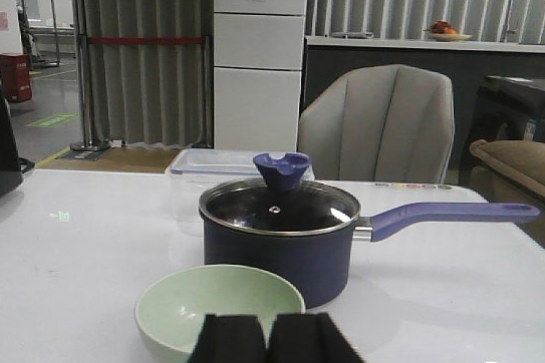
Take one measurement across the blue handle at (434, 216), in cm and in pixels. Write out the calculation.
True span ≈ 16.4 cm
Edges: (372, 225), (529, 205)
Span in pixels = sqrt((529 - 372)^2 + (225 - 205)^2) = 158 px
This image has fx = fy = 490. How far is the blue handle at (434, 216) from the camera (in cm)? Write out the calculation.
Distance = focal length * true span / span in pixels = 490 * 16.4 / 158 = 50.9 cm
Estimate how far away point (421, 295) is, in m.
0.547
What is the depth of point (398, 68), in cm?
161.1
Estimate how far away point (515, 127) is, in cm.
195.7
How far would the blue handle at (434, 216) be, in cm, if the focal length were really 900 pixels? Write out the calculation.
Distance = focal length * true span / span in pixels = 900 * 16.4 / 158 = 93.4 cm
